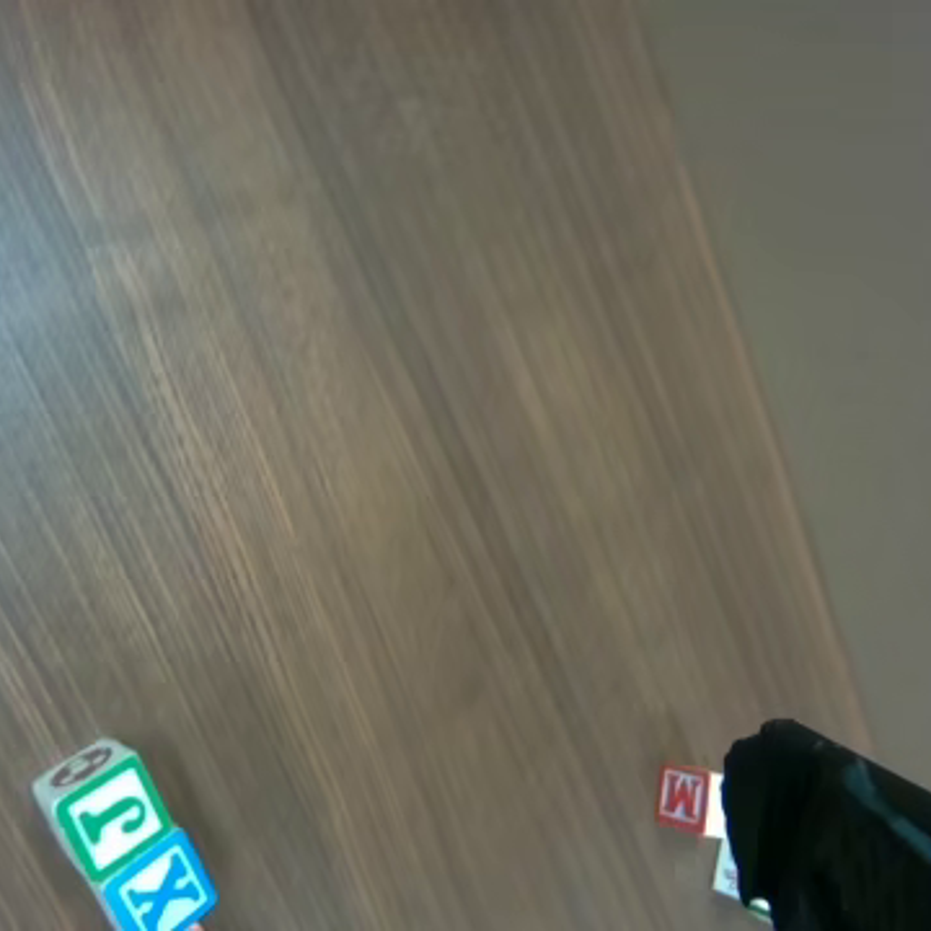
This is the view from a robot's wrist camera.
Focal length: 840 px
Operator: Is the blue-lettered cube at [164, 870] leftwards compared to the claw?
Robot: yes
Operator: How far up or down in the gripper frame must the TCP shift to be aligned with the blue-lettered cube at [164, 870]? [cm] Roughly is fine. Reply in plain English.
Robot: I'd say 16 cm down.
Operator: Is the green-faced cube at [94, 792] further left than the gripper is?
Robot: yes
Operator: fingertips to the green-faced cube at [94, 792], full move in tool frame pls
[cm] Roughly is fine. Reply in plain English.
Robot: It's 8 cm left, 13 cm down and 12 cm forward in the gripper's frame.
